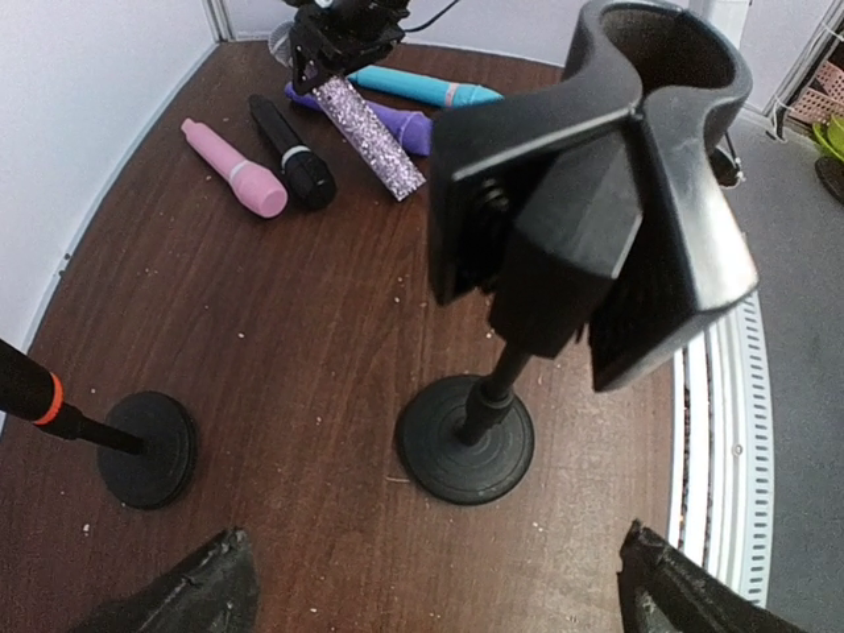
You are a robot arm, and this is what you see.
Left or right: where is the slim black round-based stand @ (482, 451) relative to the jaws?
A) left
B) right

B) right

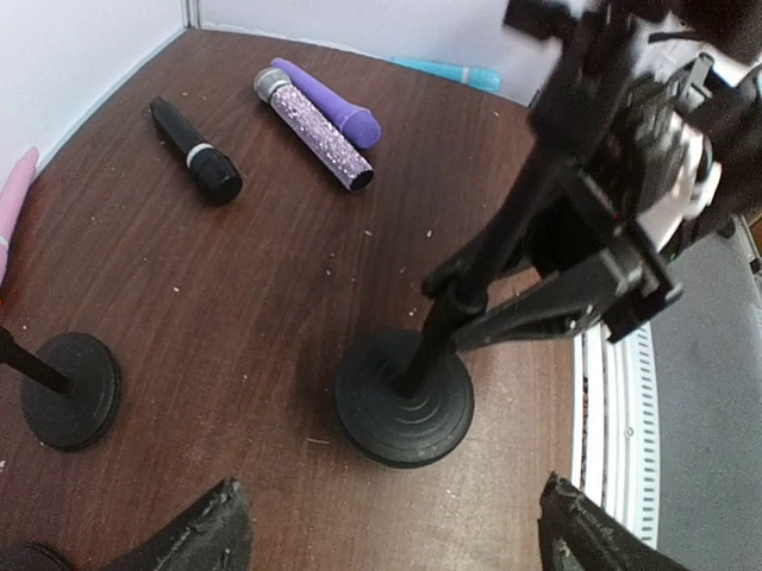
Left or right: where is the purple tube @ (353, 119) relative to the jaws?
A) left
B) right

A) left

